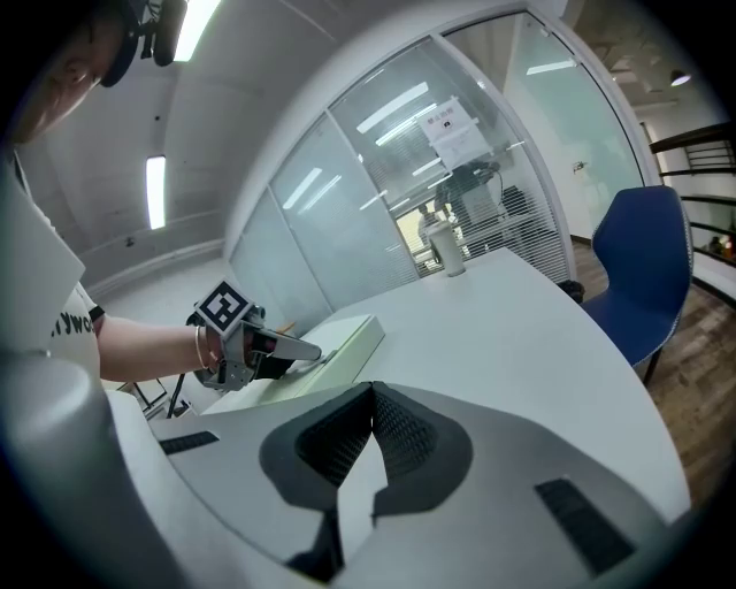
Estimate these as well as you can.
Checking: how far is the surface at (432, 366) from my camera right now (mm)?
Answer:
231
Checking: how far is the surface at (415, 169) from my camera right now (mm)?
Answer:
1023
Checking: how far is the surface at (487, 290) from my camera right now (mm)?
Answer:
352
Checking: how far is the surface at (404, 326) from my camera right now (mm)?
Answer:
410
